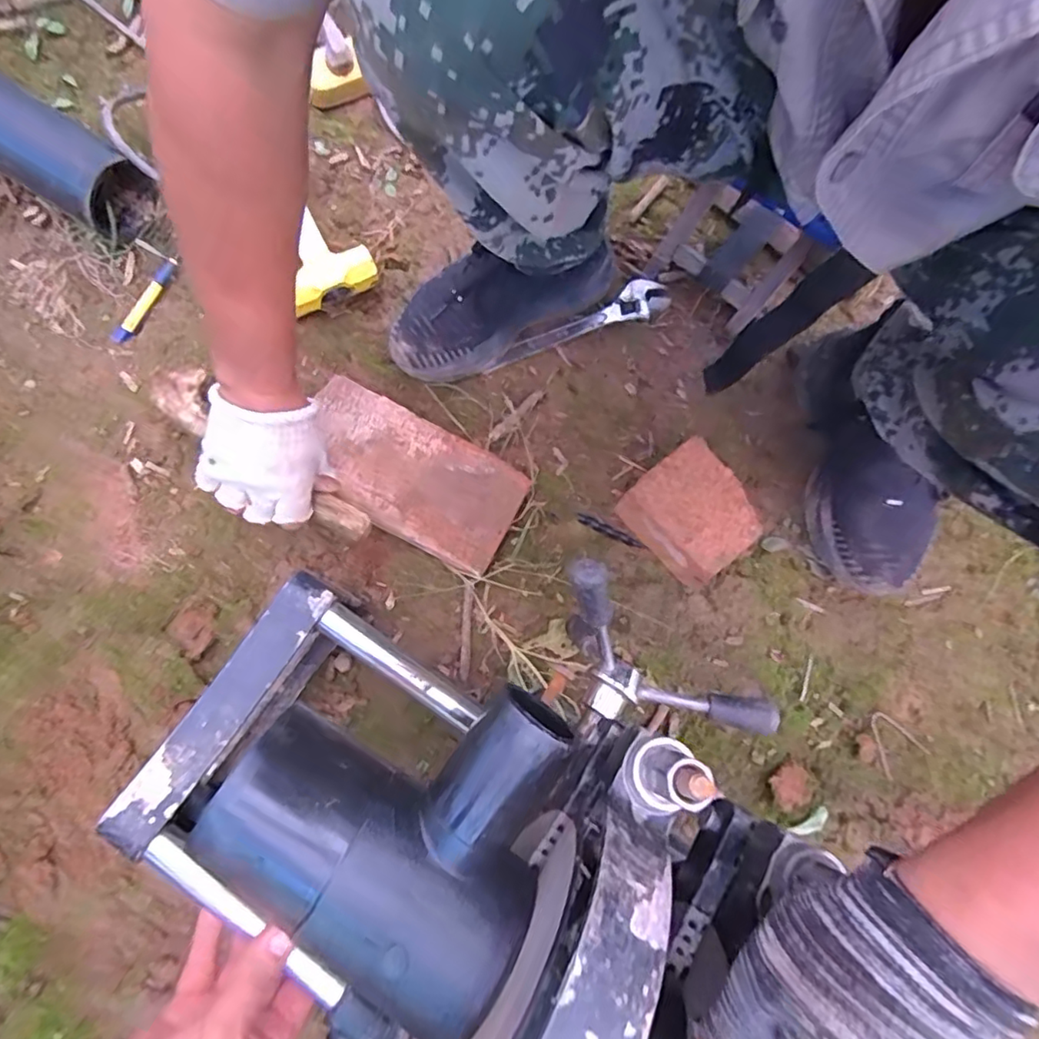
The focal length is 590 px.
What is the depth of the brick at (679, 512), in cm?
59.3
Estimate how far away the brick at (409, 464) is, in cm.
60.5
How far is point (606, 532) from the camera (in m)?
0.61
